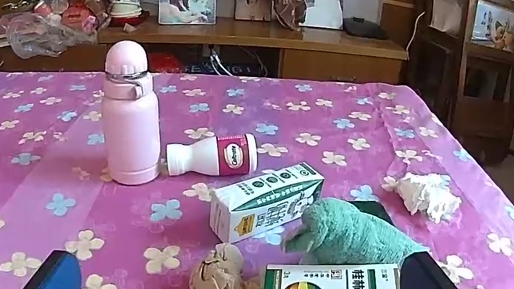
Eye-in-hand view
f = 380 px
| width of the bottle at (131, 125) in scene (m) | 0.06 |
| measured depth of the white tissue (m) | 0.41 |
